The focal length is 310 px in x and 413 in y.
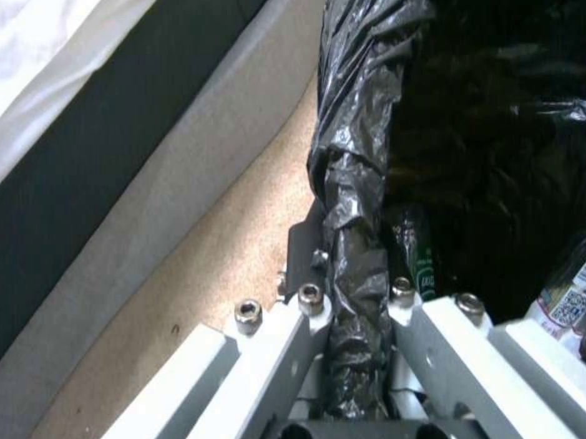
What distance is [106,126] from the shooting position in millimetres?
440

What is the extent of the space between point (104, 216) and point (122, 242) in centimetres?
11.6

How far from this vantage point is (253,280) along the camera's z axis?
574 millimetres

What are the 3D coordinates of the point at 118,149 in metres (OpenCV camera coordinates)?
(-0.267, -0.080, 0.468)

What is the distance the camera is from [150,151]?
1.690 feet

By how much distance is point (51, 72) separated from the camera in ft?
1.178

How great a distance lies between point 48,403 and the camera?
2.082 feet

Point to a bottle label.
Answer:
(573, 300)

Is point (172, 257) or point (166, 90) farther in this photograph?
point (172, 257)

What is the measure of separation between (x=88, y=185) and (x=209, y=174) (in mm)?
244

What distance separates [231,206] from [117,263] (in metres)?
0.241

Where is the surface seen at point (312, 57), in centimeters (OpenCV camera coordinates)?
(4.7, -29.7, 74.8)

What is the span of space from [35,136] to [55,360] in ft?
1.330

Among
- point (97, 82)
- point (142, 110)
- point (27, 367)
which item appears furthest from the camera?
point (27, 367)

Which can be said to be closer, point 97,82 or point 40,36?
point 40,36

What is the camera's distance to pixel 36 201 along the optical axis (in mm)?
403

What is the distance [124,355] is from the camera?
606 mm

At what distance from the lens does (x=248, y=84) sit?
0.626 metres
